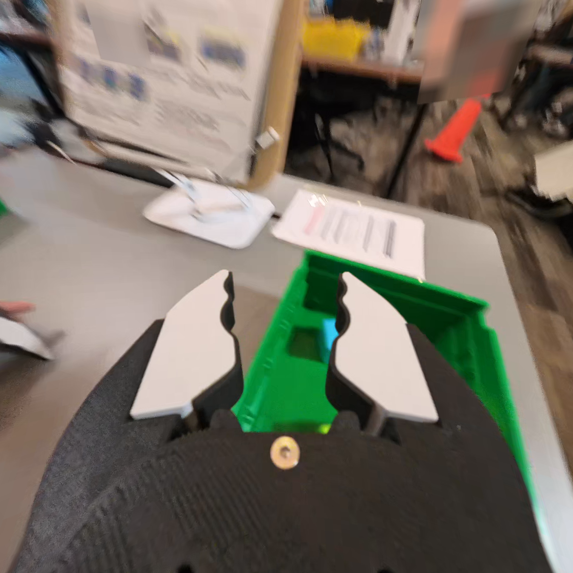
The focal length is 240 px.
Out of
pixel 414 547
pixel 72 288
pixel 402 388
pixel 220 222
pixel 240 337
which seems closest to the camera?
pixel 414 547

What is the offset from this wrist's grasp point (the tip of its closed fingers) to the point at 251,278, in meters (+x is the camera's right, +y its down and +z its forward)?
(-0.058, -0.006, 0.254)

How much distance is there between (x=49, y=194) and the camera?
0.508 meters

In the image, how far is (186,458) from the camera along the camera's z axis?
0.161 feet

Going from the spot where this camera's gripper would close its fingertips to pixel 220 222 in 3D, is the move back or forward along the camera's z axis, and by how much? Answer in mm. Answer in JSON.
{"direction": "forward", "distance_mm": 335}

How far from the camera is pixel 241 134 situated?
293 millimetres

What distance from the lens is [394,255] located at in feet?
1.488

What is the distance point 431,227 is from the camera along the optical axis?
515 mm

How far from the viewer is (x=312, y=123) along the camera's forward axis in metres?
2.130

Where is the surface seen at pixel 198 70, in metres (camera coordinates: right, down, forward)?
(-0.102, -0.250, 0.279)

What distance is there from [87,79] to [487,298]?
676mm

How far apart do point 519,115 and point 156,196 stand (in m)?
4.912

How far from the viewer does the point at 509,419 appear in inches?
7.55

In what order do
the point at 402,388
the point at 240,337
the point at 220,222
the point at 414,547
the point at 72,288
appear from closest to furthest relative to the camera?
1. the point at 414,547
2. the point at 402,388
3. the point at 240,337
4. the point at 72,288
5. the point at 220,222

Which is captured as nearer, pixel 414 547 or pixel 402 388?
pixel 414 547

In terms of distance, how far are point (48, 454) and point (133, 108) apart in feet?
1.353

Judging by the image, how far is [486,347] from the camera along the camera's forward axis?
0.239m

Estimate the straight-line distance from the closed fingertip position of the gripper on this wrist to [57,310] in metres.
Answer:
0.382

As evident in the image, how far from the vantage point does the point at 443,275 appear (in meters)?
0.428

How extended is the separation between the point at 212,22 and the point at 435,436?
0.396 meters

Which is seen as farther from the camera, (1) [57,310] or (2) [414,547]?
(1) [57,310]

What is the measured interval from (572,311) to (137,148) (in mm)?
2010

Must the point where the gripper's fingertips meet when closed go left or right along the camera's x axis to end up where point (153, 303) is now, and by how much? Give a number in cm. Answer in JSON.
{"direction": "left", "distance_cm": 19.8}

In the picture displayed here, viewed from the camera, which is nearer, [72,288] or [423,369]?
[423,369]

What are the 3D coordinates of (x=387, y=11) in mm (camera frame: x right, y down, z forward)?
(627, -1711, 1496)

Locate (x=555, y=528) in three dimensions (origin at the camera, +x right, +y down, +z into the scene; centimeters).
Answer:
(25.4, 22.9, 22.7)

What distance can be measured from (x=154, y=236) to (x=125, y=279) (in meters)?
0.106
